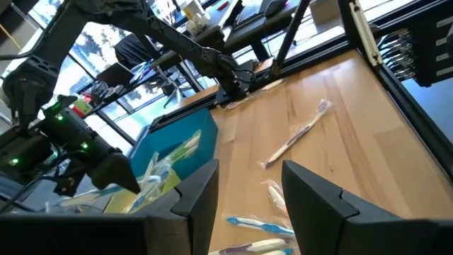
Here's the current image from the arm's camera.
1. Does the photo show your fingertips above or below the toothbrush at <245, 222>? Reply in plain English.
In the photo, the fingertips are above the toothbrush at <245, 222>.
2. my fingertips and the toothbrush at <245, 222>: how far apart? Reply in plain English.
Right now, the toothbrush at <245, 222> is 11.9 inches from the gripper tips.
